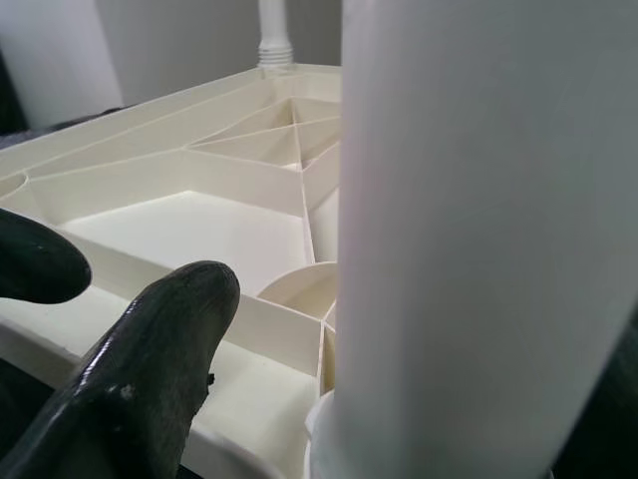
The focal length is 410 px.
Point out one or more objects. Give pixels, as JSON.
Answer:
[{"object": "corner socket", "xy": [300, 289]}]

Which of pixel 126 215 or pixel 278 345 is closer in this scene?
pixel 278 345

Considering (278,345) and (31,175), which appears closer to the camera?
(278,345)

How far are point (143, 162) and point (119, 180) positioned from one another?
0.062ft

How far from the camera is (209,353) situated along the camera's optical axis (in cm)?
7.9

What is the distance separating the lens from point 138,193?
260 millimetres

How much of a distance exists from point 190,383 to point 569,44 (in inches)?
2.85

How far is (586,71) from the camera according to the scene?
4.2cm

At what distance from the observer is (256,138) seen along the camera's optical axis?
304 mm

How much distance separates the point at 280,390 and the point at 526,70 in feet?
0.385

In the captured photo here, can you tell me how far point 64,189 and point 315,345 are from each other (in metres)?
0.201

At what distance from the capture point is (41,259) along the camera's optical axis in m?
0.098

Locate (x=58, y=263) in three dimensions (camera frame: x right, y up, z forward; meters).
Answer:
(-0.068, -0.008, 0.103)

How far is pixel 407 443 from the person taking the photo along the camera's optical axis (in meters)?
0.060

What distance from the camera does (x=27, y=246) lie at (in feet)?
0.318

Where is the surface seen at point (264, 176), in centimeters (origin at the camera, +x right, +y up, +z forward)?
(-3.5, 3.7, 26.2)

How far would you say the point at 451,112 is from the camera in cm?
4.8

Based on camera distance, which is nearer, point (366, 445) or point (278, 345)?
point (366, 445)
